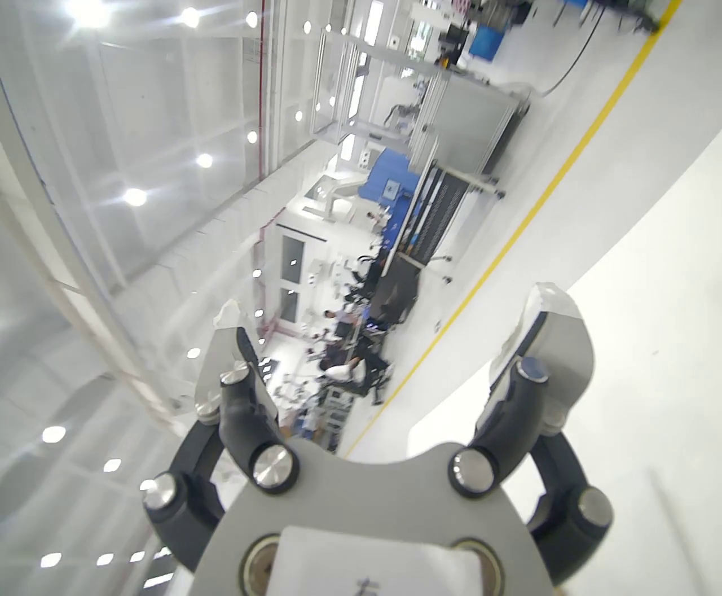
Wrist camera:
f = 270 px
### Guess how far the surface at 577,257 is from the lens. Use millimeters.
1389mm

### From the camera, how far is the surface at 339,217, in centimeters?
588cm

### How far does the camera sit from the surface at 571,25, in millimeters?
2135mm

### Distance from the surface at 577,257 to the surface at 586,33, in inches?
75in

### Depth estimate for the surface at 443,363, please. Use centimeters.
268cm

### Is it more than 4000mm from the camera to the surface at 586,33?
nope

